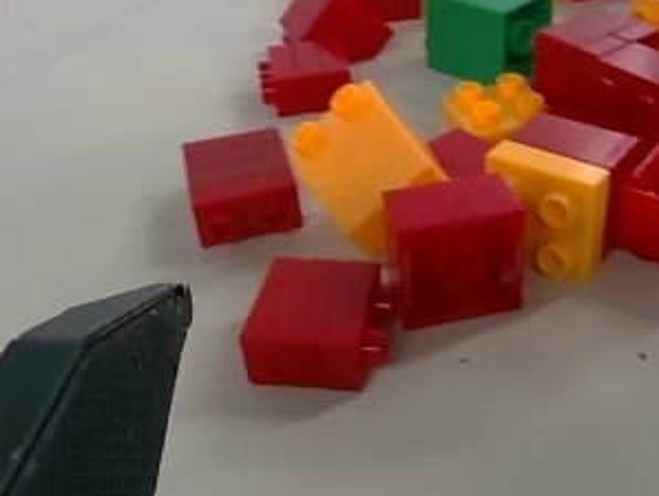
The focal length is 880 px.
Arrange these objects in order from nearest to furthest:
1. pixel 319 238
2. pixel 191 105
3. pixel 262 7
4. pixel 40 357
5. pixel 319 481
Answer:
1. pixel 40 357
2. pixel 319 481
3. pixel 319 238
4. pixel 191 105
5. pixel 262 7

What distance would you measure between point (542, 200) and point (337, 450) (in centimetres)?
8.0

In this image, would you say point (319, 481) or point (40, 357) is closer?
point (40, 357)

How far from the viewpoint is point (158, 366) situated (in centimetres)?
9.4

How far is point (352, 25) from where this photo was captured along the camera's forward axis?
0.345 m

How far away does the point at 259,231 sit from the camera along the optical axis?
0.255m

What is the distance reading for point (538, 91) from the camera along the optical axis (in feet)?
0.950

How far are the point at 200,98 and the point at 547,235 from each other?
16.8 cm

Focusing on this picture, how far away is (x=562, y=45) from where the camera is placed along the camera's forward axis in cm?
27.4

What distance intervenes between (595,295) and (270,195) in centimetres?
9.4

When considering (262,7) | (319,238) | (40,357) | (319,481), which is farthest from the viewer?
(262,7)

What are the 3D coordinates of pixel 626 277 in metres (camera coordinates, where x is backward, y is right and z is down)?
(-0.222, 0.078, 0.008)

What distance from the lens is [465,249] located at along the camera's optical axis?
0.672 feet

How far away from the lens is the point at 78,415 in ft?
0.238

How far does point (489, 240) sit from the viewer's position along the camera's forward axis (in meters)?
0.205

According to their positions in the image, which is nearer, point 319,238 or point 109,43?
point 319,238

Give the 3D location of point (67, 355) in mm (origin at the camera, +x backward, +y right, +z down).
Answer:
(-76, -22, 9)

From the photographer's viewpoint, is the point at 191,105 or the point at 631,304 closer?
the point at 631,304

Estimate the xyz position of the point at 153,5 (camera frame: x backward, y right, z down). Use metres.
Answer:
(-0.430, -0.083, -0.116)

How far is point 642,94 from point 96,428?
0.217 m

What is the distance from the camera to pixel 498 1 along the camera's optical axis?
1.012 feet

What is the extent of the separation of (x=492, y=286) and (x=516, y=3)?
137mm

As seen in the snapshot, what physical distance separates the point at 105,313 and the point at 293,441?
11.2 cm
